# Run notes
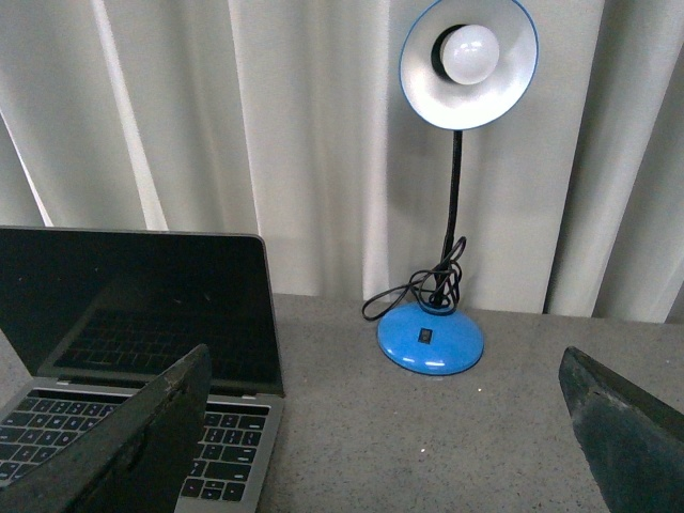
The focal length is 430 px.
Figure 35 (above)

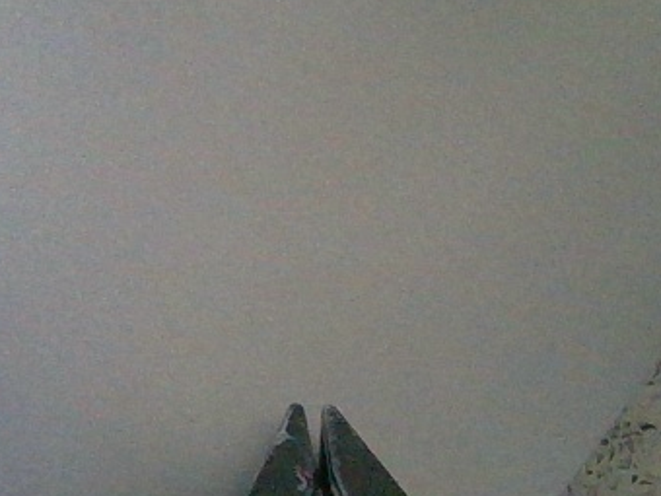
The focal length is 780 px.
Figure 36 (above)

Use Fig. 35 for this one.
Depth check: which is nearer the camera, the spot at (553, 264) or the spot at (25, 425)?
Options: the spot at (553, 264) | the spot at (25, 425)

the spot at (25, 425)

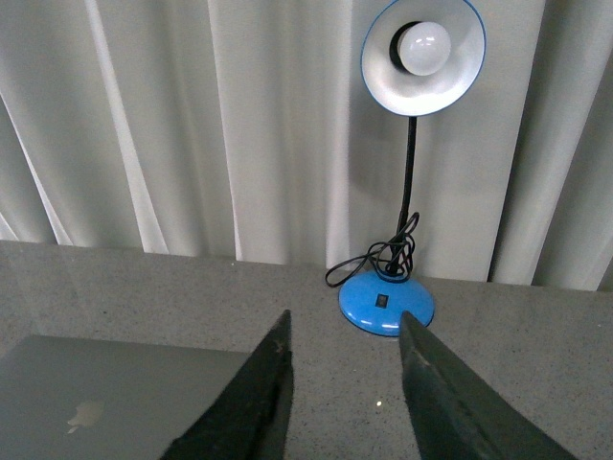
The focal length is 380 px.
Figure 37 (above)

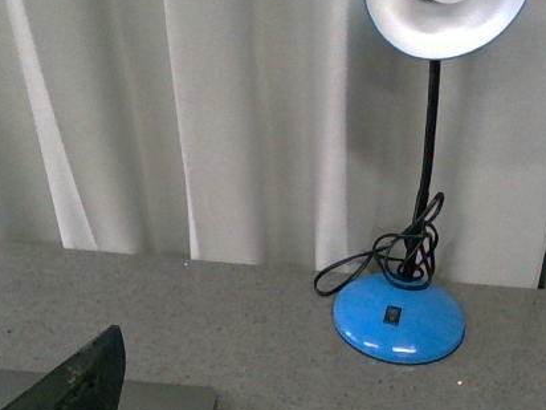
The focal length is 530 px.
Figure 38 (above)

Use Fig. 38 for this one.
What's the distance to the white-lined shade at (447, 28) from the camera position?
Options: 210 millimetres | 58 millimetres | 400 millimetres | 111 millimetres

400 millimetres

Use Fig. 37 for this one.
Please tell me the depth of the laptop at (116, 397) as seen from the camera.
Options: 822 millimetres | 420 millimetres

420 millimetres

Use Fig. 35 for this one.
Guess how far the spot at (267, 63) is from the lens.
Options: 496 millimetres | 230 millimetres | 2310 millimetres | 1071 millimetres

496 millimetres

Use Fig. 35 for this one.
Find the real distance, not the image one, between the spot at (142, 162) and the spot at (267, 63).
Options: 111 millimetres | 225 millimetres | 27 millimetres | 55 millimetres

225 millimetres

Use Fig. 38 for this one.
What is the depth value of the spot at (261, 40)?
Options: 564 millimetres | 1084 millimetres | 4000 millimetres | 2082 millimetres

564 millimetres

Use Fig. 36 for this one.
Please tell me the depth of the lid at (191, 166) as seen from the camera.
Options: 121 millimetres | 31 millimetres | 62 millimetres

121 millimetres

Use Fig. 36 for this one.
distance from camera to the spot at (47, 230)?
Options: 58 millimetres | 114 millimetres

114 millimetres

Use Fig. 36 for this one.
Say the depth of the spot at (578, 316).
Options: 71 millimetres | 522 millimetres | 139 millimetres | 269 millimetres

139 millimetres

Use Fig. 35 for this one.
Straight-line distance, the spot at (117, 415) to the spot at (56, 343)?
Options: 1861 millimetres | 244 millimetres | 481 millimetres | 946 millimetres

481 millimetres

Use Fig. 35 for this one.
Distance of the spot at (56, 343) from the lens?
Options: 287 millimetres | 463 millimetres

463 millimetres

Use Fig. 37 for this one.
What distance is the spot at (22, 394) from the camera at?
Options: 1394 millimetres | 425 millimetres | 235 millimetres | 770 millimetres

425 millimetres

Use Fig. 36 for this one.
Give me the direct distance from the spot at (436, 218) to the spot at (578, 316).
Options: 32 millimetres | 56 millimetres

32 millimetres

